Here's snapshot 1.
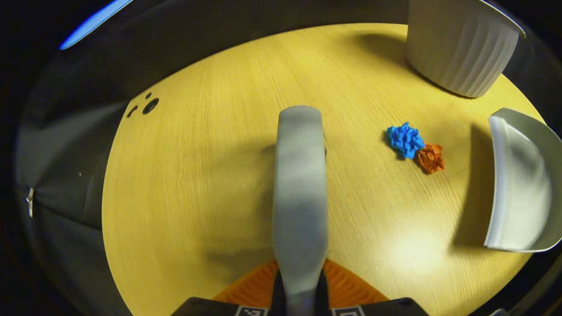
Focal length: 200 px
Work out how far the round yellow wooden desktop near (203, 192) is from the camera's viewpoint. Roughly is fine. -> 0.21 metres
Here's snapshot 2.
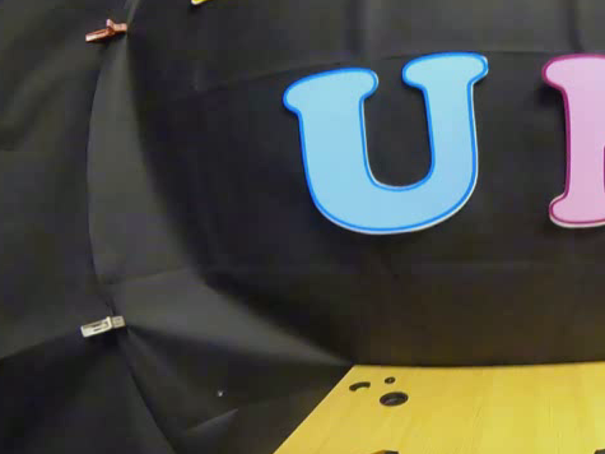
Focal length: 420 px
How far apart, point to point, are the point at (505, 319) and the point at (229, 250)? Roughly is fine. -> 0.50 metres
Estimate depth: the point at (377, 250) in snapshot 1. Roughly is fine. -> 0.14 metres
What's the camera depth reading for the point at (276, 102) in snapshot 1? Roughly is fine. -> 0.25 metres
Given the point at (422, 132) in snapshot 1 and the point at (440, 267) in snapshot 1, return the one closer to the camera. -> the point at (440, 267) in snapshot 1
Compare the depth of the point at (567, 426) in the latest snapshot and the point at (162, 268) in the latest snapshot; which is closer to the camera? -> the point at (567, 426) in the latest snapshot
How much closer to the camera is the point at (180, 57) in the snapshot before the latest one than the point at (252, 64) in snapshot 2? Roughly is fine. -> 0.31 metres
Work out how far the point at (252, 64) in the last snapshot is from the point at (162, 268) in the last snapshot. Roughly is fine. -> 0.44 metres
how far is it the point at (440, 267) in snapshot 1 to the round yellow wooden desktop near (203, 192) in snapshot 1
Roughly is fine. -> 0.28 metres
